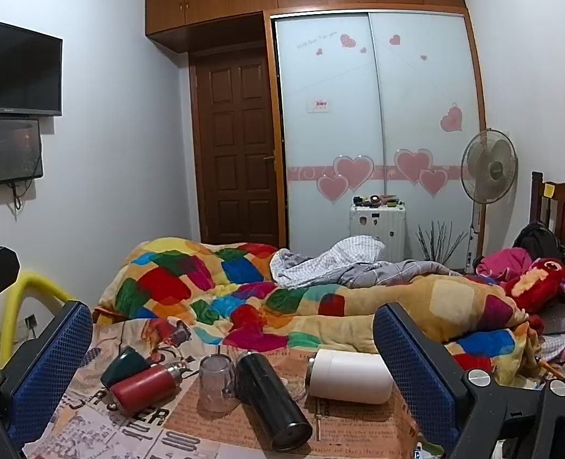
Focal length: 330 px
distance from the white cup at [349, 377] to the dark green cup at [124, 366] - 39 centimeters.
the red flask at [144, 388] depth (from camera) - 49 centimeters.
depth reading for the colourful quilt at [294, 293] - 108 centimeters.
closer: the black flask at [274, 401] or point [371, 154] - The black flask at [274, 401].
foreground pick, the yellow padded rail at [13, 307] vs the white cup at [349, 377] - The white cup.
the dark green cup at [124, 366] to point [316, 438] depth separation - 9 centimeters.
